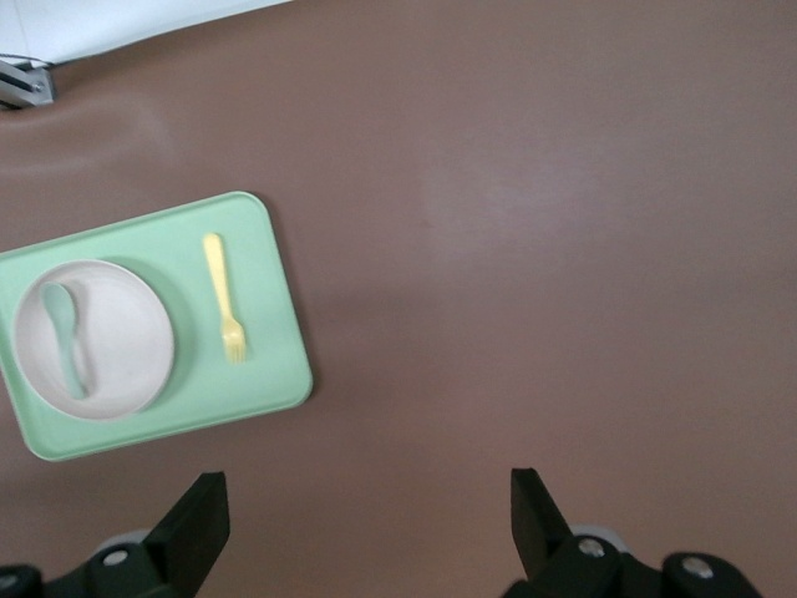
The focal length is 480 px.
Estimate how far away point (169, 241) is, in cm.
57.7
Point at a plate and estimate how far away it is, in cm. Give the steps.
Position in the image: (118, 343)
Opposite edges: (39, 278), (147, 404)
Size in the image = sqrt((147 - 39)^2 + (404 - 278)^2) = 166 px
Physical size: about 19.5 cm
Depth = focal length * physical size / size in the image = 480 * 19.5 / 166 = 56.4 cm
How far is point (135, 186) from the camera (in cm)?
57.4
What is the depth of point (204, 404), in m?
0.595
